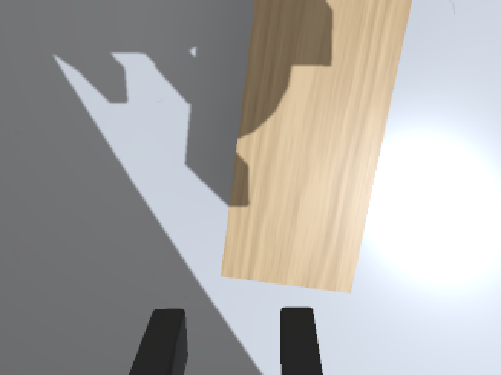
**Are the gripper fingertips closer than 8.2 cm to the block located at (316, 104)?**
yes

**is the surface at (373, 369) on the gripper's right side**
yes

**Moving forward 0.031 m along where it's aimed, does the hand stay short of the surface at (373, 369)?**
yes

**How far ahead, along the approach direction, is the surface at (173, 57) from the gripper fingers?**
76 mm

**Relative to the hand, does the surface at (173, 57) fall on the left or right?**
left

